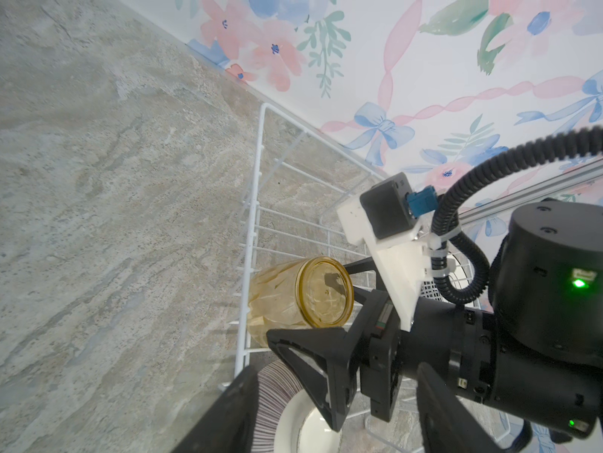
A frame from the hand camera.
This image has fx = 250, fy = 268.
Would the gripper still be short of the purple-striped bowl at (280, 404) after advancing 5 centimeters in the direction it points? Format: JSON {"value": true}
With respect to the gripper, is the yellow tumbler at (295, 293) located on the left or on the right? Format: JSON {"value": "left"}
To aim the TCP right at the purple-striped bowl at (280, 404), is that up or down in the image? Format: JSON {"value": "down"}
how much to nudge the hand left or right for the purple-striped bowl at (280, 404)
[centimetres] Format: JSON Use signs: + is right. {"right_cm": -4.8}
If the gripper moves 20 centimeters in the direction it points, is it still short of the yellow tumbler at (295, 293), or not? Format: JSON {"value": false}
